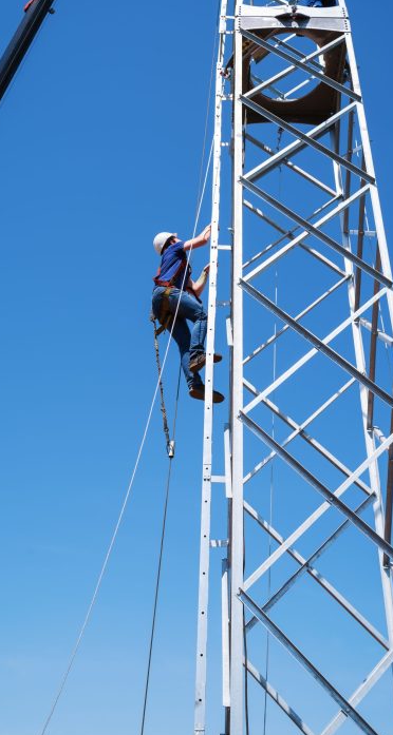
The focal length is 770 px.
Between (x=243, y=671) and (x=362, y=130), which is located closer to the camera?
(x=243, y=671)

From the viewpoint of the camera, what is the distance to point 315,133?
8038 millimetres

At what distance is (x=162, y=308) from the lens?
338 inches

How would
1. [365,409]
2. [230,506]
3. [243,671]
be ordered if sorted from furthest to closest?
[365,409] > [230,506] > [243,671]

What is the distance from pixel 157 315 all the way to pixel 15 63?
460cm

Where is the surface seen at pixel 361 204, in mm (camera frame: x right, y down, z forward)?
(1661, -1645, 7763)

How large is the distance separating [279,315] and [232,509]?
1730mm

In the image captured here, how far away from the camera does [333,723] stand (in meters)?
5.16

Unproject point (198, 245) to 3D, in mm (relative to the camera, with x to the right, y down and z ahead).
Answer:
(18, -1356, 8547)

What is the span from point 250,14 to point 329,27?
884 millimetres

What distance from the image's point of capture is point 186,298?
837 cm

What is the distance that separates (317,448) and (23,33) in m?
7.71

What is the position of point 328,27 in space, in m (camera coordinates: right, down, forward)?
(1.45, -3.76, 8.51)

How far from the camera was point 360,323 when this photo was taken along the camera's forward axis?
7918 millimetres

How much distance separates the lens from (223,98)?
28.4 ft

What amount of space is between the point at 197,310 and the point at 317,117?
2913 mm

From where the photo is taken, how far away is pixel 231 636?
542 centimetres

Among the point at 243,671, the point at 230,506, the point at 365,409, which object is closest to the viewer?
the point at 243,671

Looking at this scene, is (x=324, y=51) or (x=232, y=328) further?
(x=324, y=51)

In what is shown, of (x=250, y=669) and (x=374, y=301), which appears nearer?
(x=250, y=669)

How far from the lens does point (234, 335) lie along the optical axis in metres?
6.72

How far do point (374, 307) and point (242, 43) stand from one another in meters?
3.61

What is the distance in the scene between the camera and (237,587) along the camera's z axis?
5547mm
